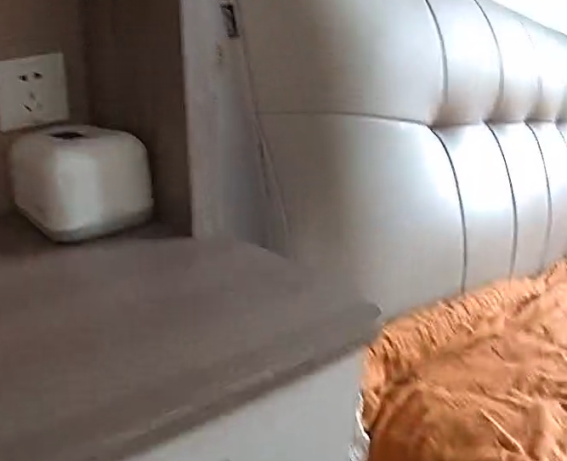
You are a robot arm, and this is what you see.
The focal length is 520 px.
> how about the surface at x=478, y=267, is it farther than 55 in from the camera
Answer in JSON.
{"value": false}
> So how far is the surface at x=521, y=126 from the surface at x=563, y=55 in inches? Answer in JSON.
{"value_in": 13.8}
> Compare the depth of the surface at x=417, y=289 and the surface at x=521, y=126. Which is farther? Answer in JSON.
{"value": "surface at x=521, y=126"}
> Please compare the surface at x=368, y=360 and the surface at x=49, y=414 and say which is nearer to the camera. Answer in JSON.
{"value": "surface at x=49, y=414"}
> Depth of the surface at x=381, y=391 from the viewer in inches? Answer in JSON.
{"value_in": 26.1}
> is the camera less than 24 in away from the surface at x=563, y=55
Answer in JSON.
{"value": false}
